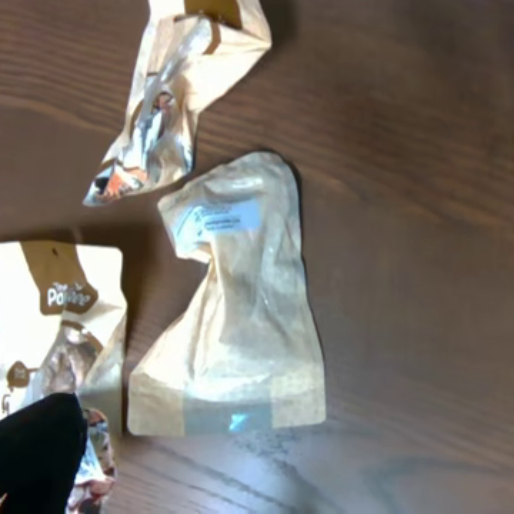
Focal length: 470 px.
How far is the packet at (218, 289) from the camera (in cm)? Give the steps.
Real span ≈ 20.8 cm
Endpoints: (211, 171), (228, 432)
Span in pixels = √((228 - 211)² + (432 - 171)²) = 262 px
Distance = focal length × real span / span in pixels = 470 × 20.8 / 262 = 37.3 cm
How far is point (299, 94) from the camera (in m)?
0.407
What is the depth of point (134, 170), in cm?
36.0
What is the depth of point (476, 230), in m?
0.387
